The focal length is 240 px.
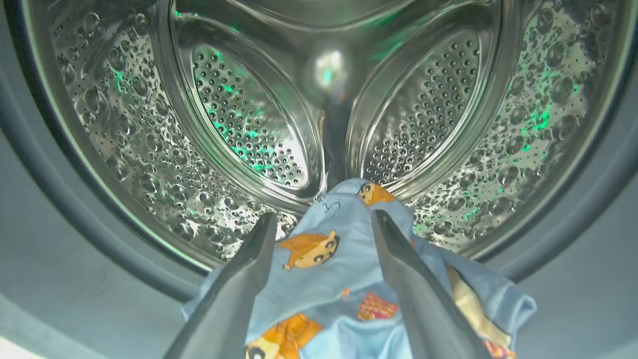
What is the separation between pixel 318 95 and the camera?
34.5cm

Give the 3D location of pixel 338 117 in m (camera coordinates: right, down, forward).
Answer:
(0.029, -0.109, 0.356)

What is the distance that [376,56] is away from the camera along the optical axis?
1.047 feet

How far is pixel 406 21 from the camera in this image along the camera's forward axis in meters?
0.292

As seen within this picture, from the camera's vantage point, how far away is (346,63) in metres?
0.319

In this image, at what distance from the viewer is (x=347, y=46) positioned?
309 millimetres

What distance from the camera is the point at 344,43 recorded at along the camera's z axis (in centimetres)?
30.7

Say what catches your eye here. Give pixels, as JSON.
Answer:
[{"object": "clothes", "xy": [324, 259]}, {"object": "washing machine", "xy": [150, 150]}]

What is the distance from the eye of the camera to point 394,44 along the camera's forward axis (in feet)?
1.022

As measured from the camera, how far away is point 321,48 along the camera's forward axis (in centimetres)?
31.0
